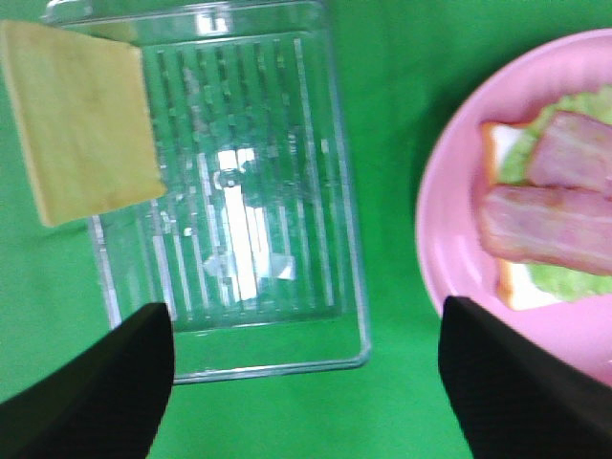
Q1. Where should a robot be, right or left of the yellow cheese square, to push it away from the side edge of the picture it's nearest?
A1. Left.

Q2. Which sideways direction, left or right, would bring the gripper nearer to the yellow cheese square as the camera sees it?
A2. Left.

